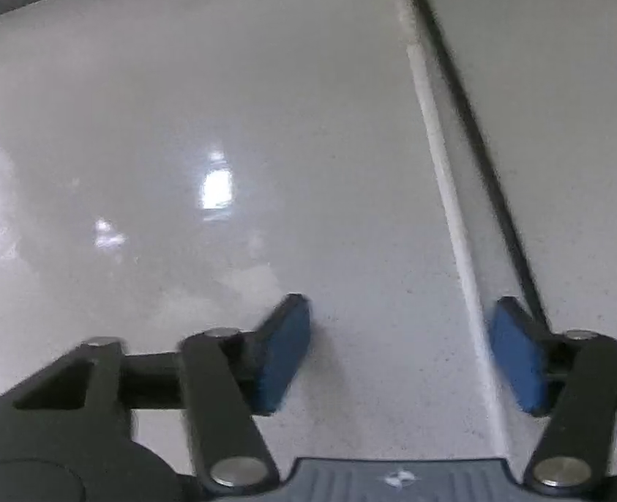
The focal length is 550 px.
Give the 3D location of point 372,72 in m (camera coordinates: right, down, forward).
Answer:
(0.026, -0.077, 0.226)

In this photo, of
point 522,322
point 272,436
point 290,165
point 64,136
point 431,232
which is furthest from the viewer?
point 64,136

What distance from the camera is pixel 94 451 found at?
6.7cm

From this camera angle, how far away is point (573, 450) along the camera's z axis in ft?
0.21

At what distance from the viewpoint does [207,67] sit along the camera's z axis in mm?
241

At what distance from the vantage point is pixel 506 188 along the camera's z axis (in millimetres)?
193

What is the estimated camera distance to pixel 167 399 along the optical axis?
0.328 ft

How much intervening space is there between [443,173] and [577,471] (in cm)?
15.3

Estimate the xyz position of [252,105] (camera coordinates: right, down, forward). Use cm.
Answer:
(-2.5, -6.1, 22.7)

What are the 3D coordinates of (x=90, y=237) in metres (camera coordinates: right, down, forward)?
(-0.087, -0.003, 0.207)

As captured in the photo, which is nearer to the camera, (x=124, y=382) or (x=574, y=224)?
(x=124, y=382)

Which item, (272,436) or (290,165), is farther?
(290,165)

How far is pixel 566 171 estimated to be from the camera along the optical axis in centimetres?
19.2

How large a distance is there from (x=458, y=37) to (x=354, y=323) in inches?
5.59

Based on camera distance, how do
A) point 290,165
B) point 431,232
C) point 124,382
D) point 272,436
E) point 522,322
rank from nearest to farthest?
1. point 124,382
2. point 522,322
3. point 272,436
4. point 431,232
5. point 290,165

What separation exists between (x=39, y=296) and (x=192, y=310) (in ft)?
0.22

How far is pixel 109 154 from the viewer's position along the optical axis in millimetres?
224

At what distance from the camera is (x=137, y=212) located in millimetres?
209

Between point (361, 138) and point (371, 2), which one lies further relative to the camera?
point (371, 2)

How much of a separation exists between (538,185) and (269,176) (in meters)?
0.10

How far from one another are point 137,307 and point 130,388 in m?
0.10

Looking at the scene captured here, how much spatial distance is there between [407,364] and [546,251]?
2.49 inches

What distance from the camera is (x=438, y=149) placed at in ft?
0.67
